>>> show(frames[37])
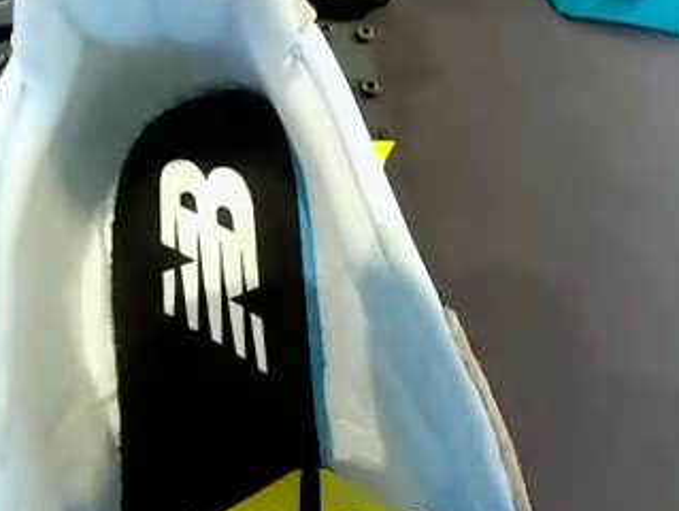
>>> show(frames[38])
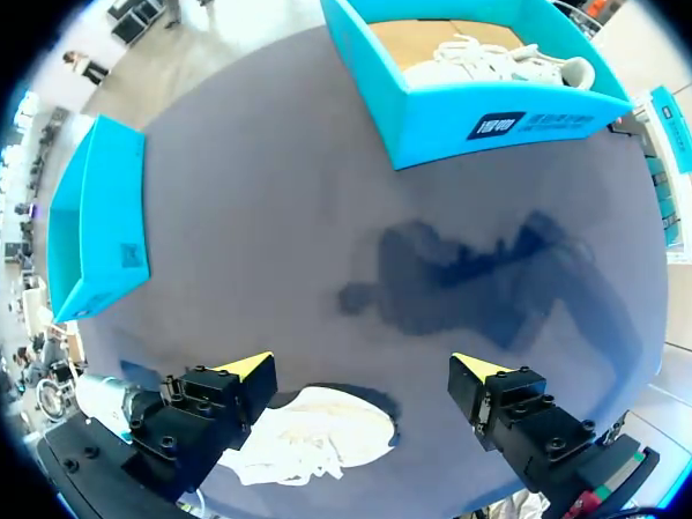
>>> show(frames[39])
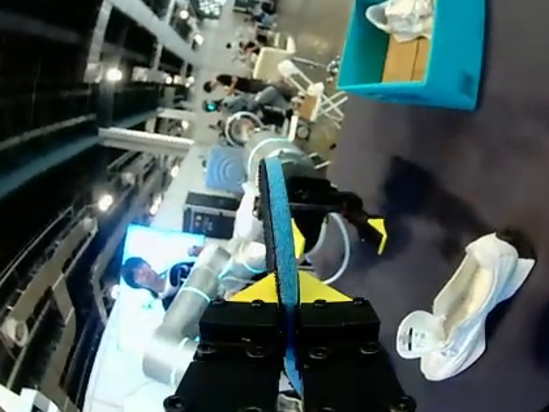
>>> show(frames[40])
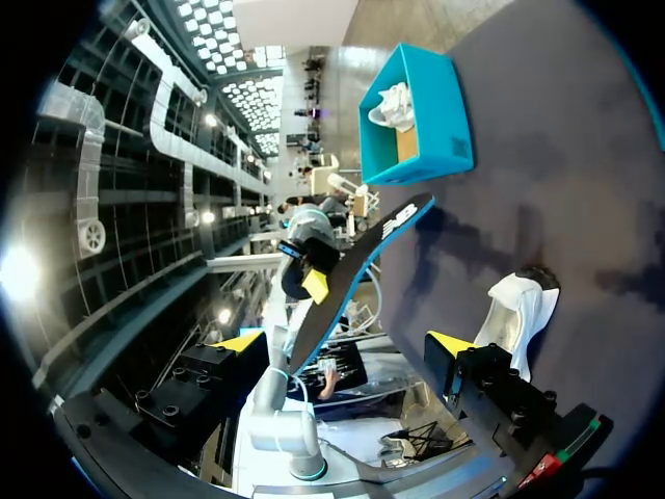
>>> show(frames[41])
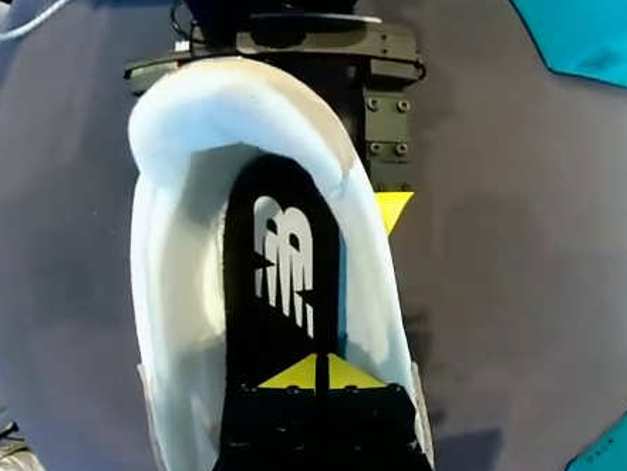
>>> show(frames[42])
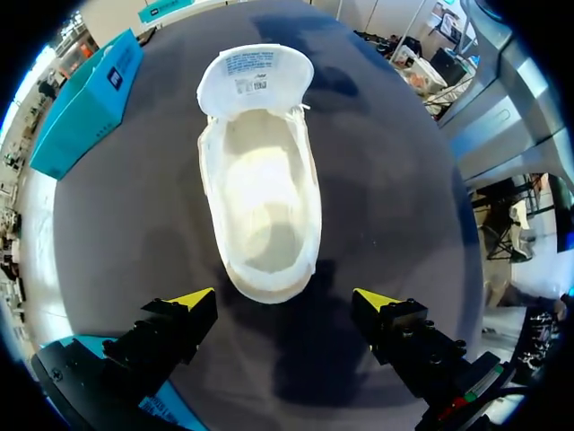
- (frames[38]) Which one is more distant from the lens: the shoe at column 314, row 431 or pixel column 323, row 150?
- Pixel column 323, row 150.
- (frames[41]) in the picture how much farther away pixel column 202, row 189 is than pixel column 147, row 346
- 23 millimeters.
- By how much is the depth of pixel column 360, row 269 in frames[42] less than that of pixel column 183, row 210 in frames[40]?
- 4201 millimeters.
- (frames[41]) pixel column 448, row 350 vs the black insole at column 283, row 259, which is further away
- Pixel column 448, row 350.
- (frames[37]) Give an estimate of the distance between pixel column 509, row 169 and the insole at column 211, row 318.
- 146 millimeters.
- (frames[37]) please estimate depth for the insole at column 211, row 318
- 112 millimeters.
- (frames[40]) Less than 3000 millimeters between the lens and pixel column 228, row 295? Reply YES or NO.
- NO.
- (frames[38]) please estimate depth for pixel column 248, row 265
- 284 millimeters.
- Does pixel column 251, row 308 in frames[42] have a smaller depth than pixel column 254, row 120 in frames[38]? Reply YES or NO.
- YES.
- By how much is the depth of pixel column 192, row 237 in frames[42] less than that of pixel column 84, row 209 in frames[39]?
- 5150 millimeters.
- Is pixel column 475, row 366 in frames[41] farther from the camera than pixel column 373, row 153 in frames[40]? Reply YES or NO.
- NO.
